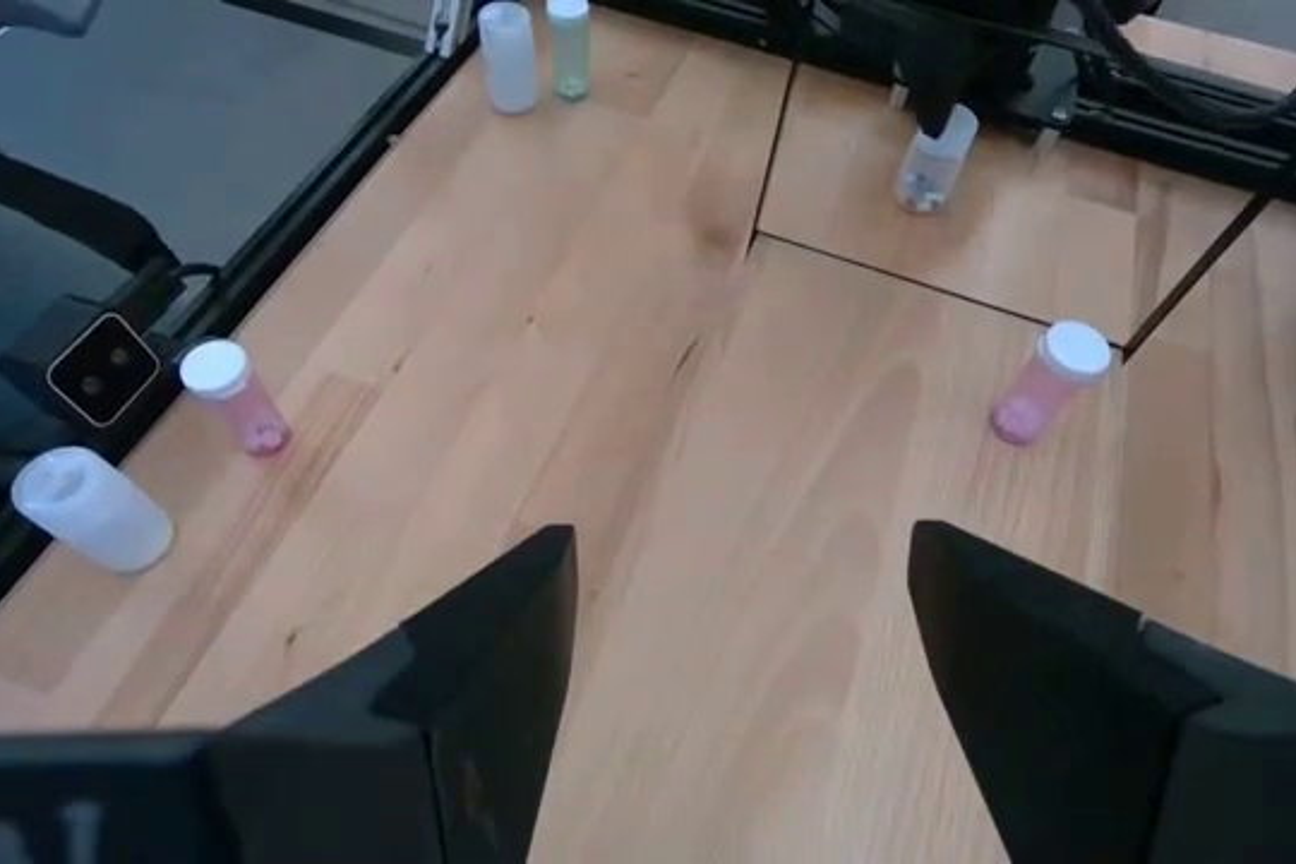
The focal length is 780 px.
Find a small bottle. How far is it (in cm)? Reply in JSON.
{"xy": [80, 500], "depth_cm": 29.7}
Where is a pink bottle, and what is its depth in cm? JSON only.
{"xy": [1074, 358], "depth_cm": 30.9}
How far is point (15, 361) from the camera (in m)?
0.331
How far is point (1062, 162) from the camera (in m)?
0.542
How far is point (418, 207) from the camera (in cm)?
47.3
